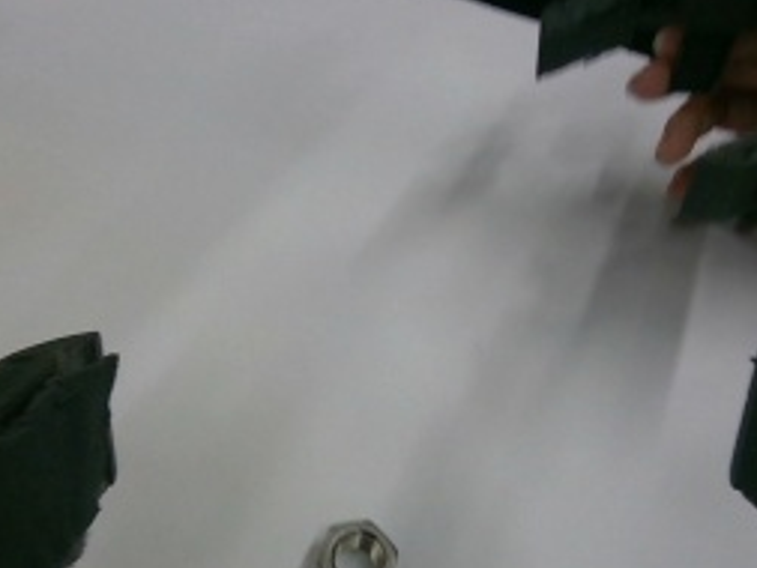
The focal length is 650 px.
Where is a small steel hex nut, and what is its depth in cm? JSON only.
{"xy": [354, 560], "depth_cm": 18.6}
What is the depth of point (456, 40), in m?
0.39
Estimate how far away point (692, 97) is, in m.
0.26
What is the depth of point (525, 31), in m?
0.40
